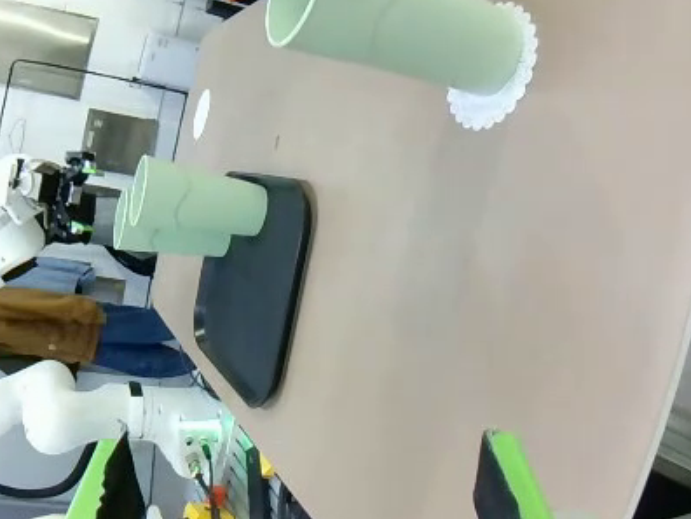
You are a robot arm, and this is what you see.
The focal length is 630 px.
### please estimate depth for point x=601, y=397
[A] 32 cm
[B] 49 cm
A

### Is point x=522, y=109 nearer to the camera than point x=634, y=399, or the other way round?
[A] point x=522, y=109
[B] point x=634, y=399
B

### Which is farther away in this picture, point x=161, y=172 or point x=96, y=429?
[A] point x=161, y=172
[B] point x=96, y=429
B

### Which of the two, point x=534, y=152 or point x=89, y=278, is further from the camera?
[A] point x=89, y=278
[B] point x=534, y=152
A

